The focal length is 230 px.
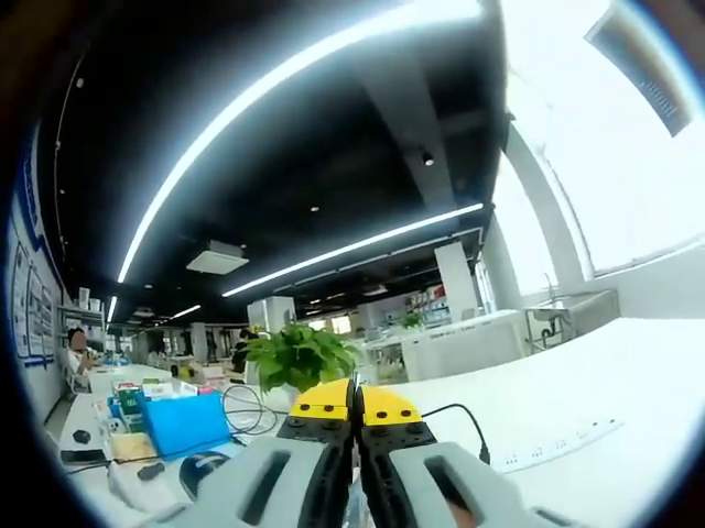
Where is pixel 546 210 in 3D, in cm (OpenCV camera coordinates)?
(169.9, -57.5, 165.8)

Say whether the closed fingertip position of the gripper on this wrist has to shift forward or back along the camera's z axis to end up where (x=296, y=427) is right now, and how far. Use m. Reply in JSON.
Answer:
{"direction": "back", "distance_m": 0.064}

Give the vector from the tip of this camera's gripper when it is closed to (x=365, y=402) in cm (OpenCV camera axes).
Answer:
(-1.2, -0.1, -4.1)

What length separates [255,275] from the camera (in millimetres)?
4359

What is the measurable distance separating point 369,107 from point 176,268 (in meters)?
4.264

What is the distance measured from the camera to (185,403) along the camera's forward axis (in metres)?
0.342

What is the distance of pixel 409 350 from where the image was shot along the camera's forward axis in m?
2.882

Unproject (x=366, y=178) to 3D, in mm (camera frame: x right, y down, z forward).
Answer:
(0, -1108, 2633)

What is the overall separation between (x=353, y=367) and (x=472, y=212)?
3.989m

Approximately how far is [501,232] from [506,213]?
570mm

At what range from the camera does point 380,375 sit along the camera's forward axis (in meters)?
3.640

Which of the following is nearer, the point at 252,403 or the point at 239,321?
the point at 252,403

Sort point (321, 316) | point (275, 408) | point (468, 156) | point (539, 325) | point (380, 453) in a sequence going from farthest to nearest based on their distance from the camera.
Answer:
point (321, 316) → point (468, 156) → point (539, 325) → point (275, 408) → point (380, 453)

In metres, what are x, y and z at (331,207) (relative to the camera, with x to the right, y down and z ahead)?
(-0.473, -0.865, 3.039)

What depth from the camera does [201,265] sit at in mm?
3274

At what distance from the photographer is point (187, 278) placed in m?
3.806

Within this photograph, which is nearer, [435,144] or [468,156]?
[435,144]

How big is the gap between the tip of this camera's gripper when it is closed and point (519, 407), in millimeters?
469

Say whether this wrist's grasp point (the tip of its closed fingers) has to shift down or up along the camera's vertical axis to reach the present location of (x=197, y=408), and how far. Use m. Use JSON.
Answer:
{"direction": "down", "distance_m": 0.264}

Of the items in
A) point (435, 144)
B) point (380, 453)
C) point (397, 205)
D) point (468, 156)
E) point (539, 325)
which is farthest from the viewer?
point (397, 205)

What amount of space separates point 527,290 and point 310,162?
10.981 ft

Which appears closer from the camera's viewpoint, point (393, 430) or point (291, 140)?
point (393, 430)

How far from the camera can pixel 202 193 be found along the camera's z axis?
211.0 centimetres

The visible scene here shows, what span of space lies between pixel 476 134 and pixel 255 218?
9.757 feet

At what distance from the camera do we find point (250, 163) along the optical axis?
1.983 metres

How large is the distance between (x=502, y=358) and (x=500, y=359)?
0.010 meters

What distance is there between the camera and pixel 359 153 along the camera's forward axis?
222.4 centimetres
